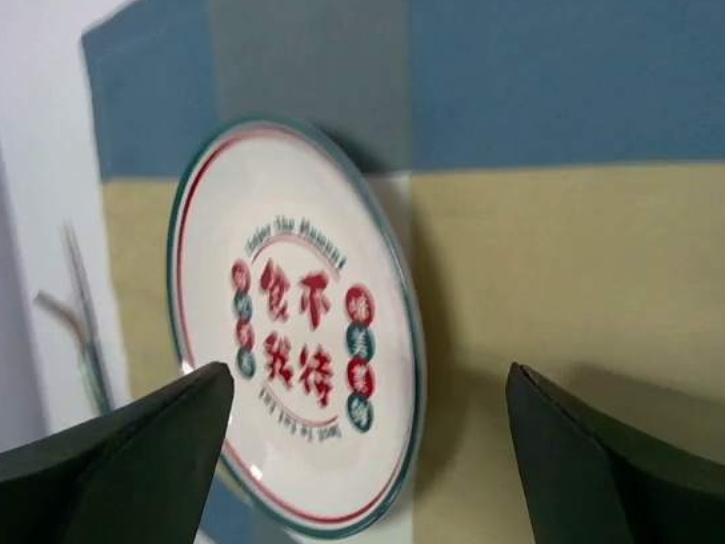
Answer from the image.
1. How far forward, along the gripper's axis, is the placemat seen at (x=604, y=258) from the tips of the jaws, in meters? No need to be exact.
0.03
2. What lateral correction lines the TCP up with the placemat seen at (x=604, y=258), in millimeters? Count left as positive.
-69
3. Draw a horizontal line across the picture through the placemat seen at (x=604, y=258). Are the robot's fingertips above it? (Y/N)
N
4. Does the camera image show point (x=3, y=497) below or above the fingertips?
below
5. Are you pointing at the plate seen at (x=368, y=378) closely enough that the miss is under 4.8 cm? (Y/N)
N
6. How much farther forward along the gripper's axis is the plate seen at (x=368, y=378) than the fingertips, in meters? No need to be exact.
0.04
